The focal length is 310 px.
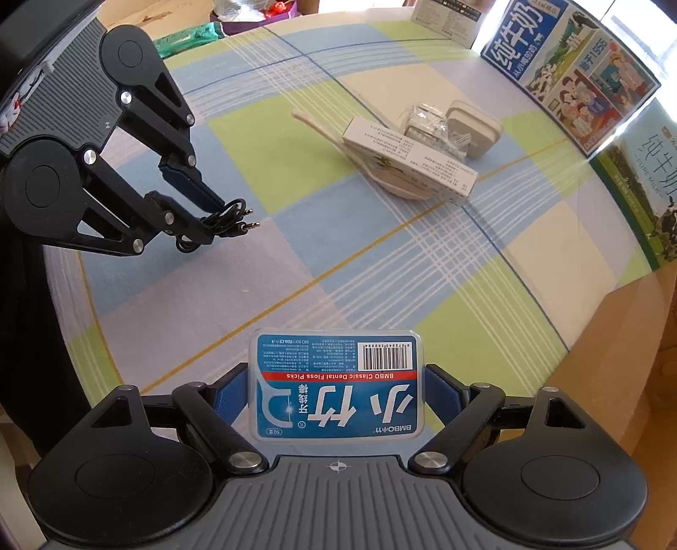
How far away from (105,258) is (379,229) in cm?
24.7

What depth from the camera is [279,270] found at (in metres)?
0.246

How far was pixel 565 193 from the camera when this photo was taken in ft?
1.128

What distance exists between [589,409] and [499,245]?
7.40 inches

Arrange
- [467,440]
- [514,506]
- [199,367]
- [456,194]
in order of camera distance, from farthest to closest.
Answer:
[456,194] → [199,367] → [467,440] → [514,506]

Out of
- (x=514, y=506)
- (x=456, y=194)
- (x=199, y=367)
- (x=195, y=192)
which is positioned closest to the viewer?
(x=514, y=506)

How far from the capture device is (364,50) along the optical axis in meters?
0.371

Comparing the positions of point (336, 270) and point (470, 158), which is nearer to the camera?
point (336, 270)

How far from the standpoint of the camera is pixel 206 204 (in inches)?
7.69

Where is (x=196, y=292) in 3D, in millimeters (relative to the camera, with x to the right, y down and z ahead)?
(-110, -1, 230)

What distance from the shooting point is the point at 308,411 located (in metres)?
0.125

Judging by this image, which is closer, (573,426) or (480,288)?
(573,426)

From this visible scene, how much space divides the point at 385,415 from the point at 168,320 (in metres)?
0.179

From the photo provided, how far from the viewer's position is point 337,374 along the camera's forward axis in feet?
0.424

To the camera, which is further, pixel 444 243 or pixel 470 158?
pixel 470 158

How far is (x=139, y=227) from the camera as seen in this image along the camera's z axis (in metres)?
0.142

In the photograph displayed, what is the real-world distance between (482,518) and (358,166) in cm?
29.9

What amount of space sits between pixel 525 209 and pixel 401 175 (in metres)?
0.166

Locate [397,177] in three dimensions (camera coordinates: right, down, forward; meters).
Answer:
(0.055, -0.108, 0.280)

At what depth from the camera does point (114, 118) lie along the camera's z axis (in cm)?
11.1

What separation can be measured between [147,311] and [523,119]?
55.3cm

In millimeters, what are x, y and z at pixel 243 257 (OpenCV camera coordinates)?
(-75, -28, 245)

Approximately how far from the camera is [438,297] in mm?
260
